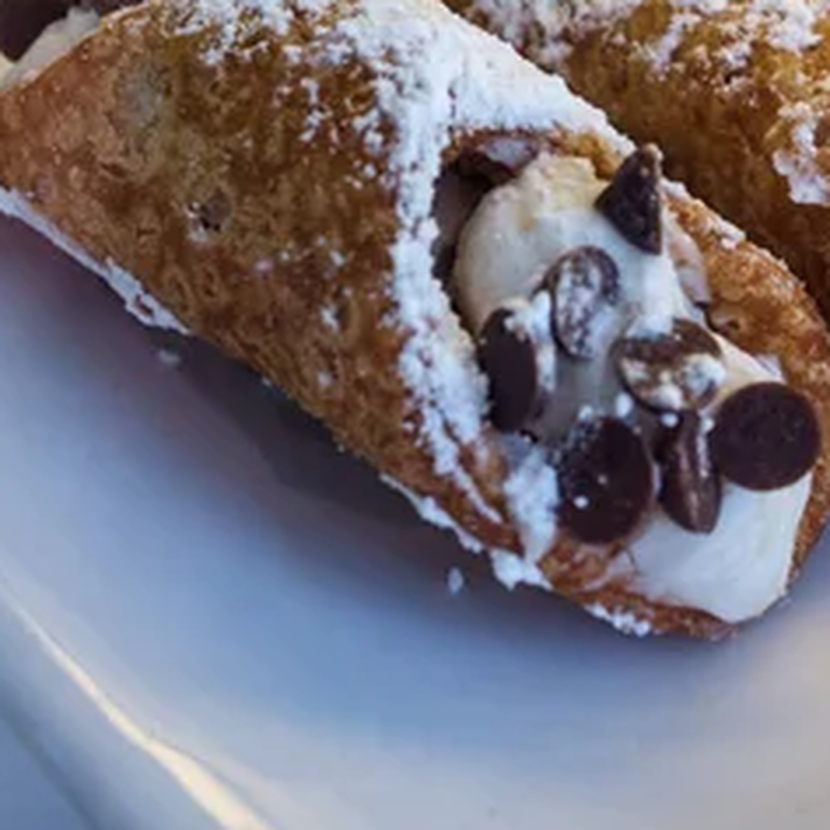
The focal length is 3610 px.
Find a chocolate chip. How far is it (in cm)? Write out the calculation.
Pixel: (604, 481)
Endpoints: (600, 548), (611, 418)
Apparent size = √((611 - 600)² + (548 - 418)²) = 130 px
True size ≈ 1.1 cm
Depth = focal length × true size / apparent size = 3610 × 1.1 / 130 = 30.5 cm
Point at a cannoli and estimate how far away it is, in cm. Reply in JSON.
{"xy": [786, 103], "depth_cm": 34.6}
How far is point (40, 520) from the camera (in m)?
0.329
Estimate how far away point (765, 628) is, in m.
0.326
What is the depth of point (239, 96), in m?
0.334
